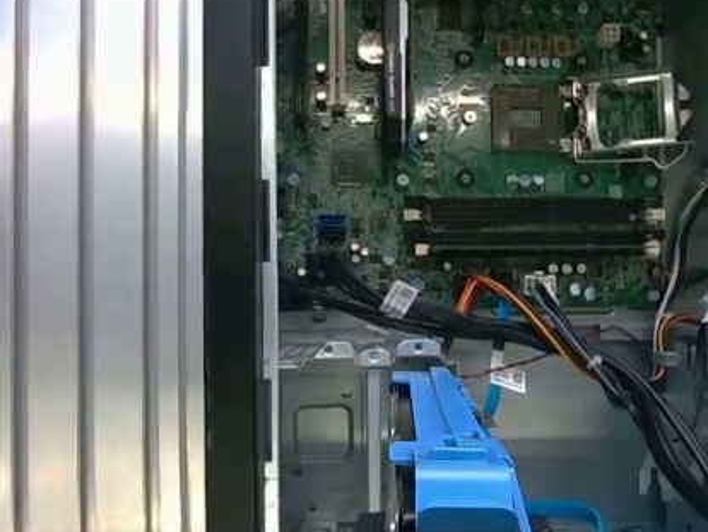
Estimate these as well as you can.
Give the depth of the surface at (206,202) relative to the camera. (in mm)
258 millimeters
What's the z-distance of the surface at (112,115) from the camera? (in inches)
17.3 inches
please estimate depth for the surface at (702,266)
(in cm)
42.3 centimeters
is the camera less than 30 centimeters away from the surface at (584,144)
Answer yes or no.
No
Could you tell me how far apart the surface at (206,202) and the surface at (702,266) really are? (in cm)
32.7 centimeters
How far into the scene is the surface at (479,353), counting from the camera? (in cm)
37.9 centimeters
